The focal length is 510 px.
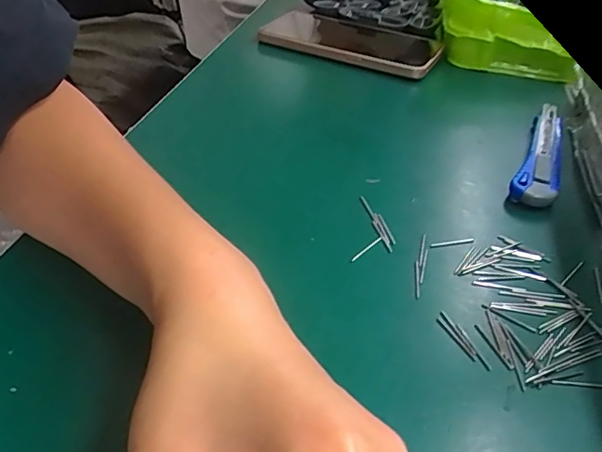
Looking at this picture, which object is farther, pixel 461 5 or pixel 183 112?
pixel 183 112

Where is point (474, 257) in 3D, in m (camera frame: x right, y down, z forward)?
(0.087, 0.016, 0.255)

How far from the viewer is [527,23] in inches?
17.14

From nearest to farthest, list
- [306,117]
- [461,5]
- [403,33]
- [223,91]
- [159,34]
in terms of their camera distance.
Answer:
1. [461,5]
2. [403,33]
3. [306,117]
4. [223,91]
5. [159,34]

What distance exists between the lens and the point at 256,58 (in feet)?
1.58

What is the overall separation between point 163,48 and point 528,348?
3.452 feet

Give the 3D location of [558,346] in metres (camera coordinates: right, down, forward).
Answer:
(0.109, 0.051, 0.216)

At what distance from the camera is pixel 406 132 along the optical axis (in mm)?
459

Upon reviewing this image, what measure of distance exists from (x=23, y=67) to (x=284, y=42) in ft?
0.87

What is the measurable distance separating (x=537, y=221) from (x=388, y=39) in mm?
263

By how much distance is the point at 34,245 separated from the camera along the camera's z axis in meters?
0.24

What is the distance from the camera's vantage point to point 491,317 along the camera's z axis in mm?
228

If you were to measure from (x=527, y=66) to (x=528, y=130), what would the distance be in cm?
10.8

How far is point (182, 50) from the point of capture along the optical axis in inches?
44.07

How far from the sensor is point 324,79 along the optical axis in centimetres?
45.0

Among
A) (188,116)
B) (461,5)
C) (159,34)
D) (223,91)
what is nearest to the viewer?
(461,5)

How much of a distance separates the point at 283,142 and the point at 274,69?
119 millimetres

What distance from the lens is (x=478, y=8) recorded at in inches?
16.68

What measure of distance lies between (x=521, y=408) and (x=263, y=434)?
132 mm

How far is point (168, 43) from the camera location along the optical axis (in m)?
1.10

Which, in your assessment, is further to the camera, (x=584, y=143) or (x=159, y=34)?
(x=159, y=34)

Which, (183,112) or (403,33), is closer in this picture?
(403,33)

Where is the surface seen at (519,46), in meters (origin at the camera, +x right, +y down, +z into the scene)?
(0.182, -0.149, 0.424)
